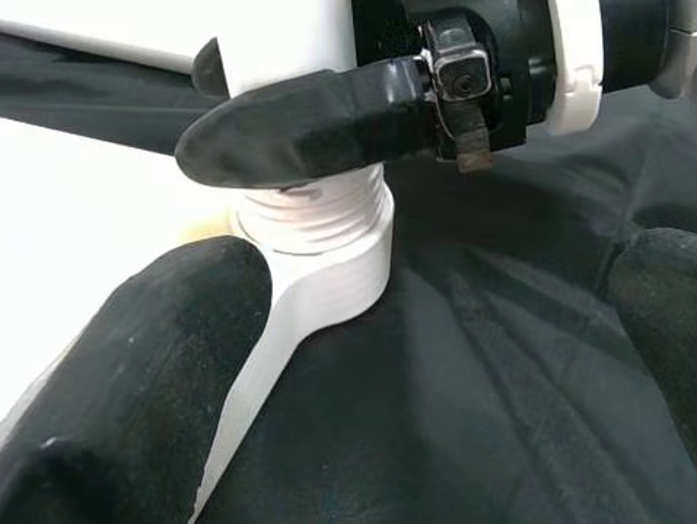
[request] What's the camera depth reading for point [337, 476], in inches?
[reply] Roughly 6.0 inches.
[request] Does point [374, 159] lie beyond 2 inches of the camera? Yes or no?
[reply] Yes.
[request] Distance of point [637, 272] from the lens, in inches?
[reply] Roughly 3.5 inches.
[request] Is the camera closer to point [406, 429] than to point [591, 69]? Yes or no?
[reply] No.
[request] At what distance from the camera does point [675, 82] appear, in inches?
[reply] Roughly 5.6 inches.
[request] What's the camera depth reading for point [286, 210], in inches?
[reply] Roughly 6.2 inches.
